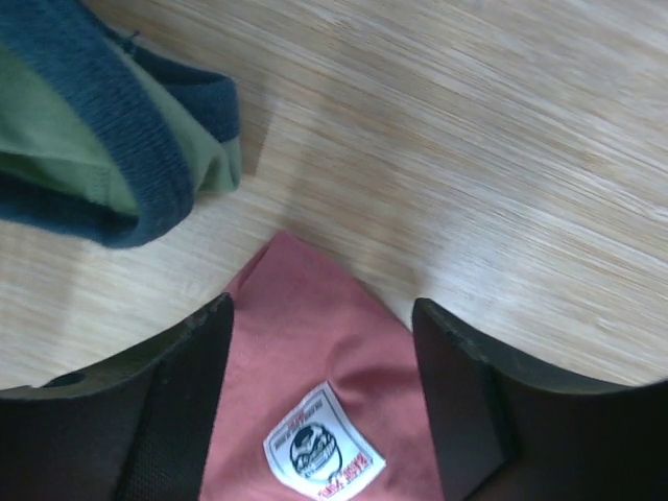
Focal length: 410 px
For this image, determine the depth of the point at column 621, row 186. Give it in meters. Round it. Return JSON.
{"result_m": 0.14}
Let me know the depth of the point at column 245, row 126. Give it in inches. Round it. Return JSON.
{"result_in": 5}
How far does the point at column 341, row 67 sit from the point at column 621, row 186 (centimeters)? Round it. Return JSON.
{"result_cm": 10}
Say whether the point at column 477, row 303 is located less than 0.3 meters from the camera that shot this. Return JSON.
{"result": true}
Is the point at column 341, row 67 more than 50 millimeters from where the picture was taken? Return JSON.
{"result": true}
